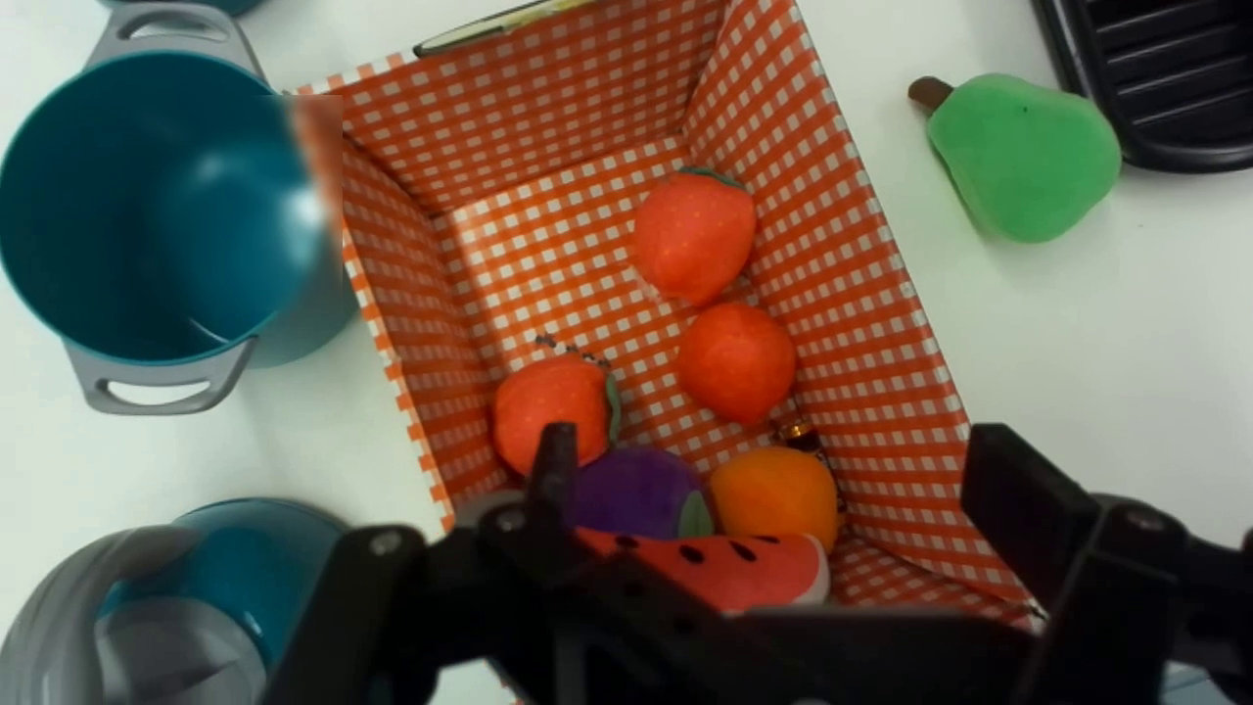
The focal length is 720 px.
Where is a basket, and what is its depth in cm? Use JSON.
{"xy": [861, 334], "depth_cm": 27.4}
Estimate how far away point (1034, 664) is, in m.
0.08
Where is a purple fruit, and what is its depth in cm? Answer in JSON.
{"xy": [630, 493], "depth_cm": 26.8}
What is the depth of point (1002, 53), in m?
0.36
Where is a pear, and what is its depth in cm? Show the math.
Position in the image: (1023, 163)
Edge pixels: (987, 74), (1070, 228)
Size in the image = √((1070 - 987)² + (228 - 74)²) = 175 px
Physical size ≈ 7.9 cm
Distance = focal length · physical size / size in the image = 720 · 7.9 / 175 = 32.5 cm
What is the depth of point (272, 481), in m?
0.32
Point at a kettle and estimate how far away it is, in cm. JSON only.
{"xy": [181, 633], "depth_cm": 24.7}
